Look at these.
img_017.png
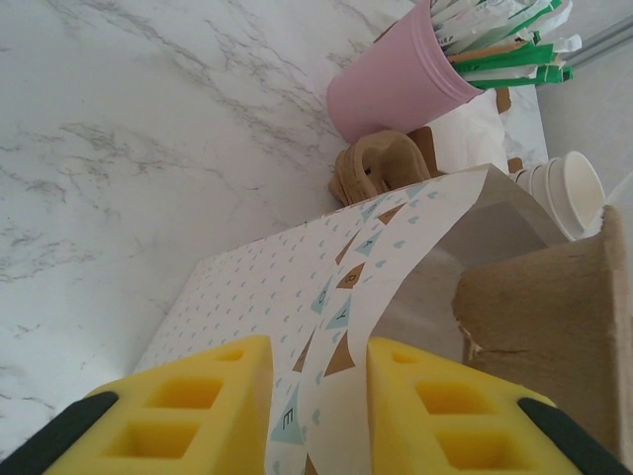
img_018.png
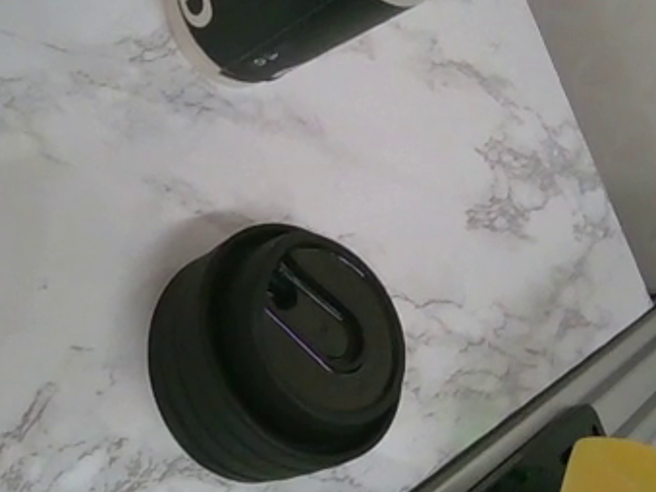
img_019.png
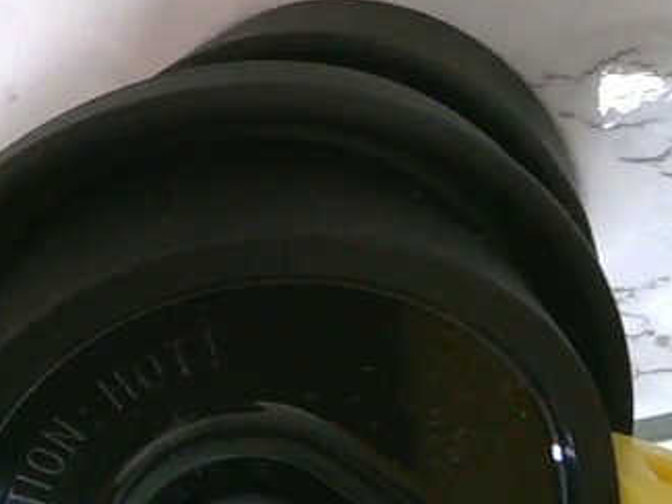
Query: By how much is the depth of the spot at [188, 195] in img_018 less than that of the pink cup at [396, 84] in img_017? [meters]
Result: 0.088 metres
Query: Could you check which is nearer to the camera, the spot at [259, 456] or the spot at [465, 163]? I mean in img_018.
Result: the spot at [259, 456]
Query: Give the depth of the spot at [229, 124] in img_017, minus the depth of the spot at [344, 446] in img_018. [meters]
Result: 0.128 metres
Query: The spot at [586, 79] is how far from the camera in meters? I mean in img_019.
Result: 0.146 metres
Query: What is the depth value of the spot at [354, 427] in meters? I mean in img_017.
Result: 0.107 metres
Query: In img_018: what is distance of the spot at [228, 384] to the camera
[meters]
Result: 0.236 metres
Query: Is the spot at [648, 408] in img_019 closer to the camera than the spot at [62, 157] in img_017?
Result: yes
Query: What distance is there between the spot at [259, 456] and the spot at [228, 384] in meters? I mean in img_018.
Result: 0.030 metres
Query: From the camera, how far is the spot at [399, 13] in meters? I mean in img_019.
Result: 0.143 metres
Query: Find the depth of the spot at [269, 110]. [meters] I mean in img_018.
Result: 0.342 metres
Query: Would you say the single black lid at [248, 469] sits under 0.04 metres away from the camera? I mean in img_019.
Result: no
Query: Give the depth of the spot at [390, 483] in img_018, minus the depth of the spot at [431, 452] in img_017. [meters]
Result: 0.275 metres
